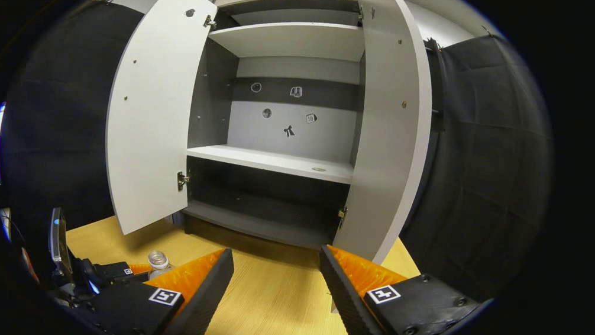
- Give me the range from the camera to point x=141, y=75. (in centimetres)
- About 26.1 cm.
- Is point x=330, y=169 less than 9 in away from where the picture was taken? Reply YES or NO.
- NO.
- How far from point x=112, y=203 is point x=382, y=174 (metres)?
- About 0.530 m.
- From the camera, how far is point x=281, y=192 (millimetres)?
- About 787 mm.
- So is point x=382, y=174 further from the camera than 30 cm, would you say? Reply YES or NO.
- NO.
